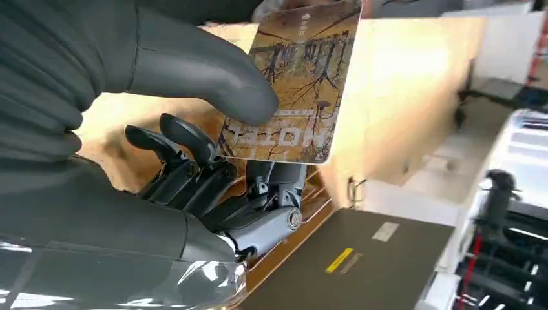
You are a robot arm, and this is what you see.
Q: What's the range from the camera to the point at x=344, y=260? (Unit: cm)
A: 48.8
